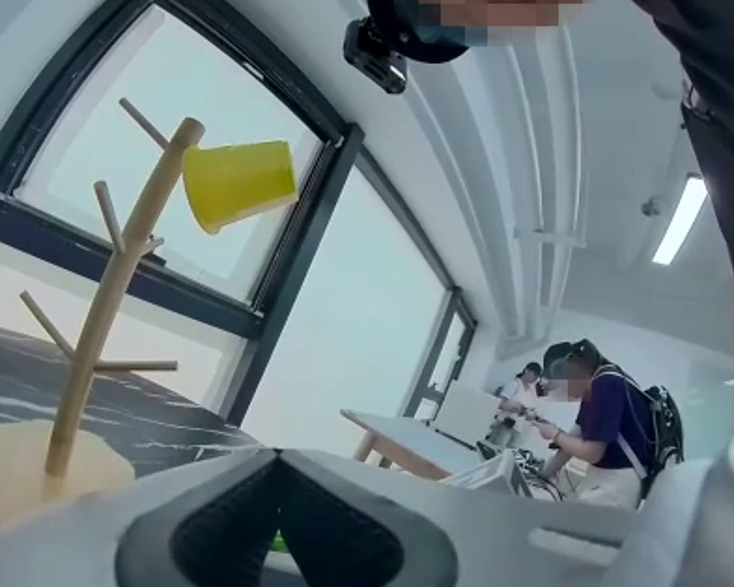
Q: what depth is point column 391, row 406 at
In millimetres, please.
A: Point column 391, row 406 is at a depth of 2074 mm.
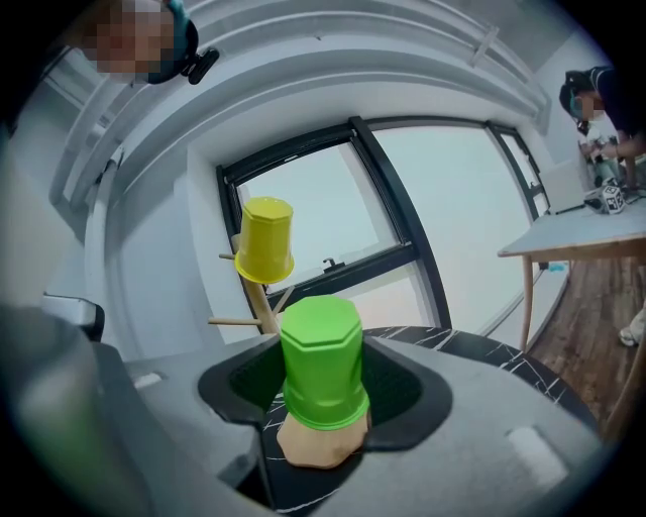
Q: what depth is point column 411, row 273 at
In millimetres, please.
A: Point column 411, row 273 is at a depth of 777 mm.
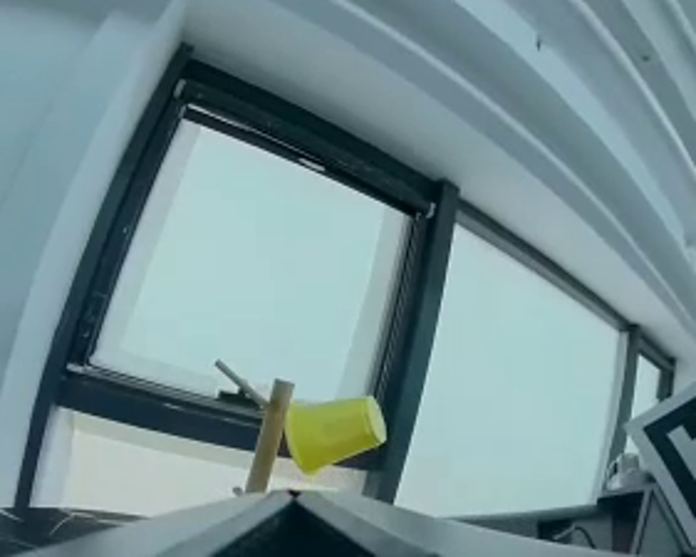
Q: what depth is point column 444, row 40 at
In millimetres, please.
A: Point column 444, row 40 is at a depth of 994 mm.
